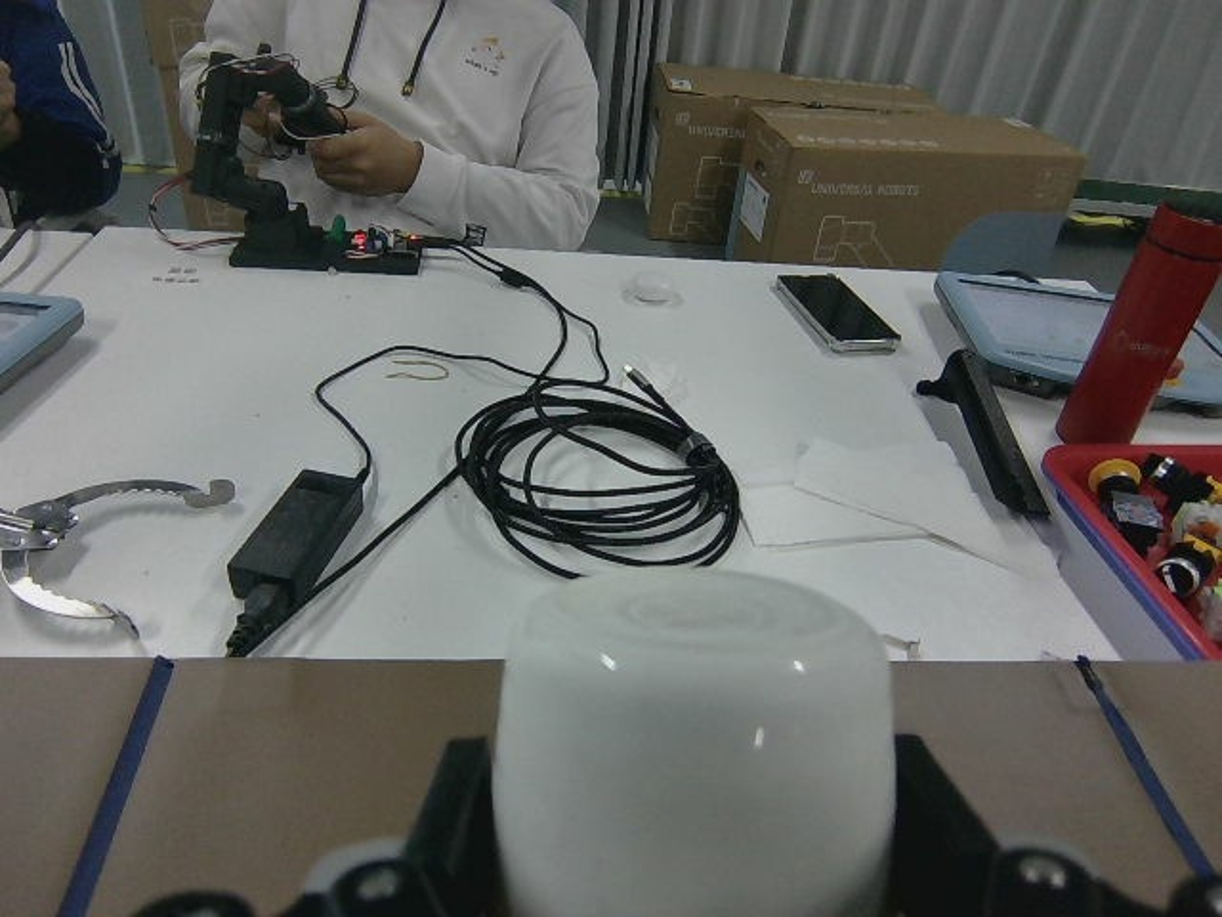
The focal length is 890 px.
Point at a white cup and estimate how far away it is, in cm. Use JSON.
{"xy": [692, 738], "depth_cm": 11.1}
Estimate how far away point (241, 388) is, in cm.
76.2
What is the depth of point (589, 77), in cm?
131.5
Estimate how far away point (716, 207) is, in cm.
293.6
